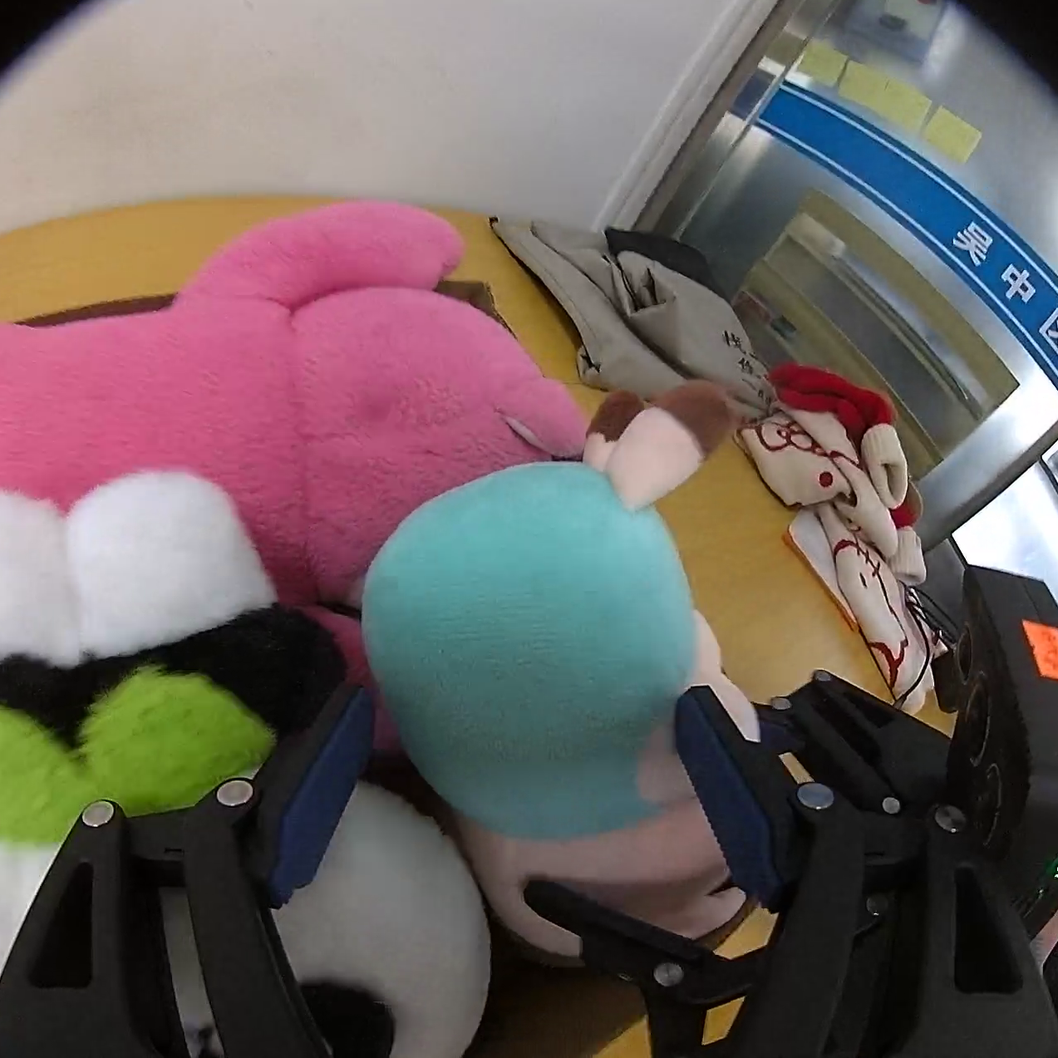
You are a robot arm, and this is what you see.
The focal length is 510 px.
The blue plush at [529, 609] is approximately 0.086 m in width.
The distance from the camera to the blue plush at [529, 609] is 0.120 m.
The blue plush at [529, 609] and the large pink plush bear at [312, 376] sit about 0.106 m from each other.
